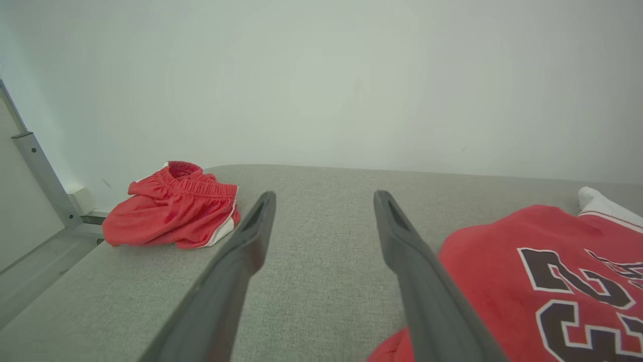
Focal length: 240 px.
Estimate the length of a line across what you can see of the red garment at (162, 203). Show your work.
Physical size ≈ 14.9 cm
Edges: (121, 202), (235, 206)
Size in the image = √((235 - 121)² + (206 - 202)²) = 114 px
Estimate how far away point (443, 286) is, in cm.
6.5
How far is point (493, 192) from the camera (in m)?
0.37
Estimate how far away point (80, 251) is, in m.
0.76
